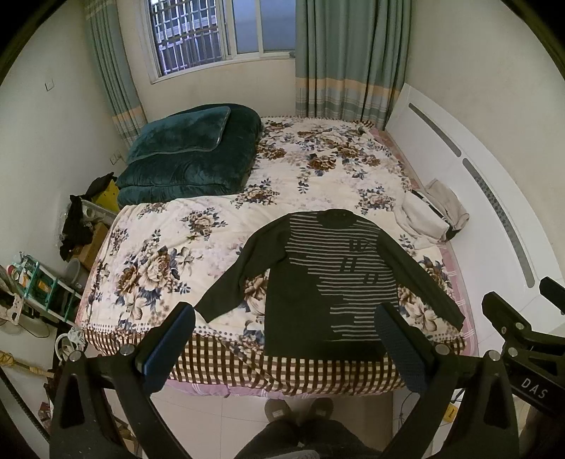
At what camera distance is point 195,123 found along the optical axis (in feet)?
3.480

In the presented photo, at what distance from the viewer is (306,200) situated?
1010mm

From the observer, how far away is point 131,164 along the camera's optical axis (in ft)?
3.446

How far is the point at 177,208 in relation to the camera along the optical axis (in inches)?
39.59

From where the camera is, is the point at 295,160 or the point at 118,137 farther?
the point at 118,137

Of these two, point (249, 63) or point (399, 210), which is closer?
point (399, 210)

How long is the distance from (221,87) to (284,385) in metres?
2.060

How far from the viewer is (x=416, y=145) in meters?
1.167

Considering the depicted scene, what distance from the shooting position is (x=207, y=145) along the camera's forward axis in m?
1.033

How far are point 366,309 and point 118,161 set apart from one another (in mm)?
2556

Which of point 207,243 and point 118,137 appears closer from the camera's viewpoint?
point 207,243

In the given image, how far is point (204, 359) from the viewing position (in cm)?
60.5

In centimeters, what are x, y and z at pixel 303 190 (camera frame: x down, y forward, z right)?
(-24.2, 104.8, 8.8)

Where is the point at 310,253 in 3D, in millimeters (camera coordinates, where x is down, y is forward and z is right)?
(54, 842, 100)

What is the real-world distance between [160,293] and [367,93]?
6.398 feet

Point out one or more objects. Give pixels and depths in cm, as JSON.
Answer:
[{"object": "dark striped sweater", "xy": [318, 279], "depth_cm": 77.8}]

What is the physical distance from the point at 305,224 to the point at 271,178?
0.347m

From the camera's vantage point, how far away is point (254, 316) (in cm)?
69.0
